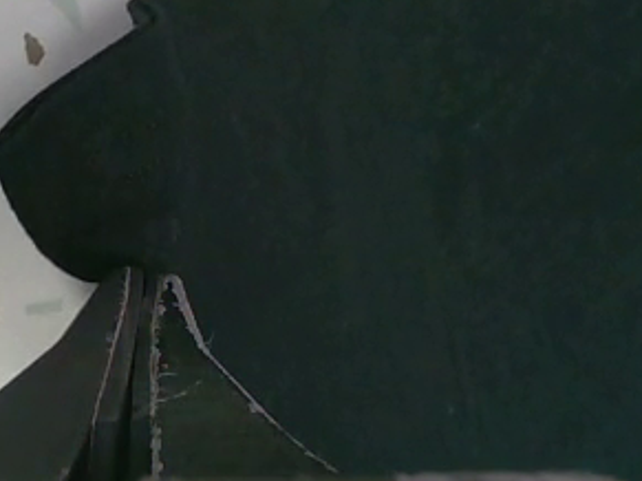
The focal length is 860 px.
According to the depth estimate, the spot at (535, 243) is 302 mm from the camera.
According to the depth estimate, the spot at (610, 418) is 349 mm from the camera.
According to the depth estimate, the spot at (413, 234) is 270 mm from the camera.
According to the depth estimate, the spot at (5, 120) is 200 mm from the camera.
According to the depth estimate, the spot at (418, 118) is 262 mm from the camera.
